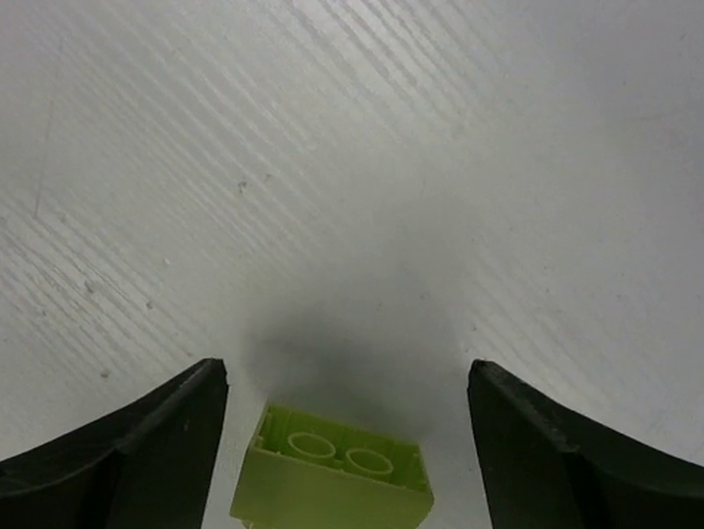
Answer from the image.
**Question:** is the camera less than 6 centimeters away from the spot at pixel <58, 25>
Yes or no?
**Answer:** no

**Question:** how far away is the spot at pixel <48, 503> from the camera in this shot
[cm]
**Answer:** 6.6 centimeters

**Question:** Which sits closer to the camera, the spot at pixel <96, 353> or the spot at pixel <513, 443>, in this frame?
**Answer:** the spot at pixel <513, 443>

